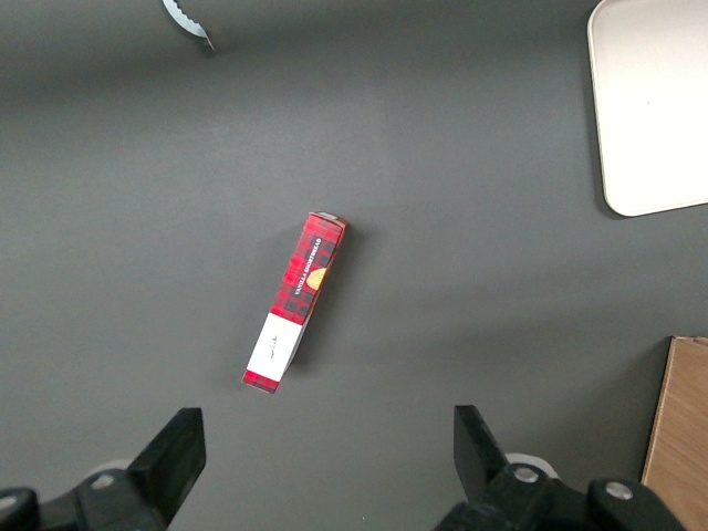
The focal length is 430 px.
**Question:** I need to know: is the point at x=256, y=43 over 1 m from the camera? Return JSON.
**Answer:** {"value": false}

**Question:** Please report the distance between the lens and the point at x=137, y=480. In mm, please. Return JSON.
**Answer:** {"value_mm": 102}

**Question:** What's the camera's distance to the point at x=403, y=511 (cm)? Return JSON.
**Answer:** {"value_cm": 61.5}

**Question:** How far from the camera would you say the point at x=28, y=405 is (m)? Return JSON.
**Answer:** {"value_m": 0.596}

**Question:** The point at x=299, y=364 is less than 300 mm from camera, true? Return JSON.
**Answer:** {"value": false}

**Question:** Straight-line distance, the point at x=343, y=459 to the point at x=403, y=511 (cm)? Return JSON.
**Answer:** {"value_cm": 11.9}

